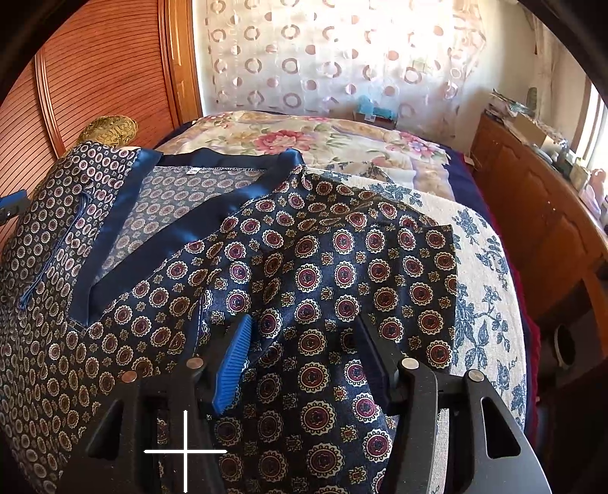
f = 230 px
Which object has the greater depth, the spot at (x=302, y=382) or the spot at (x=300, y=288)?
The spot at (x=300, y=288).
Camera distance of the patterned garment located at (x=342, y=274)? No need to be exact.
0.12 m.
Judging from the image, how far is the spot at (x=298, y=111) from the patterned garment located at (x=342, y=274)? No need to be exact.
1.90 m.
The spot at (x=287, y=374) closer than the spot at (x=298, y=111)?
Yes.
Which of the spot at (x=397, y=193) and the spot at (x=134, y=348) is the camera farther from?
The spot at (x=397, y=193).
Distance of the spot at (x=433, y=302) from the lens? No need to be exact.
0.11 m.
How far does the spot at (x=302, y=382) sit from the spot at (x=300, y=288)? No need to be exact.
0.05 m.
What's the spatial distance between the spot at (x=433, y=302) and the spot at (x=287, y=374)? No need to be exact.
0.08 m.
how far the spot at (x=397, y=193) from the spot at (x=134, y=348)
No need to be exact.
0.22 m.
